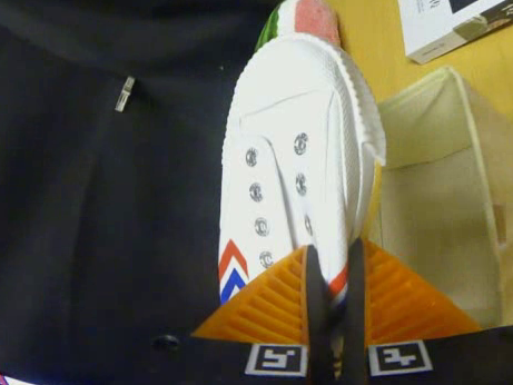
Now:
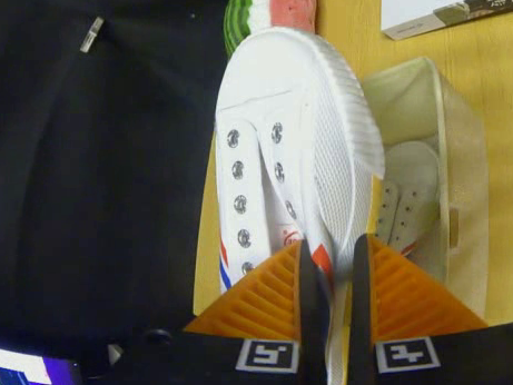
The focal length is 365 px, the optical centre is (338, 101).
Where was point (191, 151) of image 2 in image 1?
hidden
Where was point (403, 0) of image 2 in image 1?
[422, 23]
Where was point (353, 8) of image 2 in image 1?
[376, 39]
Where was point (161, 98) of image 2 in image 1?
[202, 148]
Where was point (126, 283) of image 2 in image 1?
[183, 329]
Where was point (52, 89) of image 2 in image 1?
[92, 146]
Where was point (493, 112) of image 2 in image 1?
out of view
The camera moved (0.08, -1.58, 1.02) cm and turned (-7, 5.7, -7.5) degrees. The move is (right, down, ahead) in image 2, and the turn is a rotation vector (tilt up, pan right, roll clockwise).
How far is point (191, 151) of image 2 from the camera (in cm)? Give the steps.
Same point in image 1: hidden, so can't triangulate
Depth ≈ 102.4 cm
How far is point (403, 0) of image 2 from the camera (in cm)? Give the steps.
Same point in image 1: (422, 23)
Lens distortion: too large to triangulate
Depth ≈ 47.3 cm
